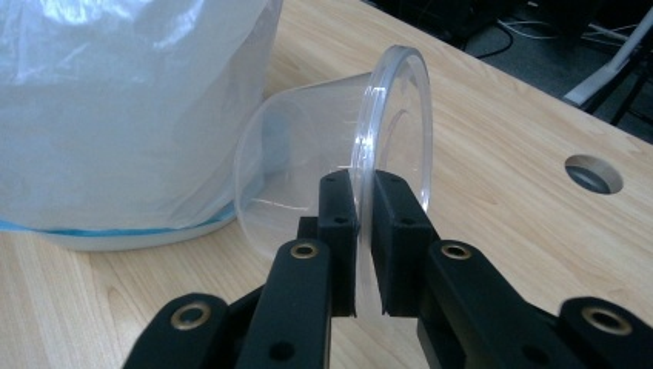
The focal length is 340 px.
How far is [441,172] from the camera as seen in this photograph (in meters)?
0.314

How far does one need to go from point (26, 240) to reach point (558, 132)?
50.1 centimetres

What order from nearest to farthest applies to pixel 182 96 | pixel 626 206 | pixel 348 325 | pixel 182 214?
pixel 182 96, pixel 182 214, pixel 348 325, pixel 626 206

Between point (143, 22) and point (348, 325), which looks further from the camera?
point (348, 325)

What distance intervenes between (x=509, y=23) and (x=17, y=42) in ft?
6.833

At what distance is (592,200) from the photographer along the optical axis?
297mm

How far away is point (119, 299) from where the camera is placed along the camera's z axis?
237mm

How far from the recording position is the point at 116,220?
17.5cm

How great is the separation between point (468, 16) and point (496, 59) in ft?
0.758

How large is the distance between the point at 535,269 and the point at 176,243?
11.02 inches

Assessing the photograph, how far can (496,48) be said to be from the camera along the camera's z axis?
5.160 ft

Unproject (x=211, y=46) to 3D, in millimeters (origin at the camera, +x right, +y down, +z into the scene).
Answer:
(-39, -47, 114)

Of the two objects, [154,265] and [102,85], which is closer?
[102,85]

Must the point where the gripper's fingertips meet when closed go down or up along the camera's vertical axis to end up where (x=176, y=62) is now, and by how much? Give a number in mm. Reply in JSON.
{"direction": "up", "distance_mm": 46}

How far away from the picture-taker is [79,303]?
0.770 ft

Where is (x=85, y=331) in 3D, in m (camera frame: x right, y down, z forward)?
(-0.162, 0.099, 0.223)

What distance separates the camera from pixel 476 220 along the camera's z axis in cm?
28.2

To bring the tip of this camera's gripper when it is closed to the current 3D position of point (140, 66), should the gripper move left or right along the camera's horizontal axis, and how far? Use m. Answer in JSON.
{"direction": "left", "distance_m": 0.067}

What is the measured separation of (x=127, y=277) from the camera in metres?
0.248

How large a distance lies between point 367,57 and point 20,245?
15.96 inches

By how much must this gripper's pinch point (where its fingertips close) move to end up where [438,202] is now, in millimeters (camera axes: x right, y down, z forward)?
(90, 9, 181)

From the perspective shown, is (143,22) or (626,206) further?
(626,206)

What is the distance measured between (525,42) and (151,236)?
74.77 inches

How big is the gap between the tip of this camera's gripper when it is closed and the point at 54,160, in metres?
0.112

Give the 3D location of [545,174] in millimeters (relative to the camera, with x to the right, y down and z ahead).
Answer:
(209, -9, 315)

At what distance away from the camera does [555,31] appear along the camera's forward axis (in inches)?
64.65

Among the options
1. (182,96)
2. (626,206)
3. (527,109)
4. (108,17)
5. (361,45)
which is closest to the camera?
(108,17)
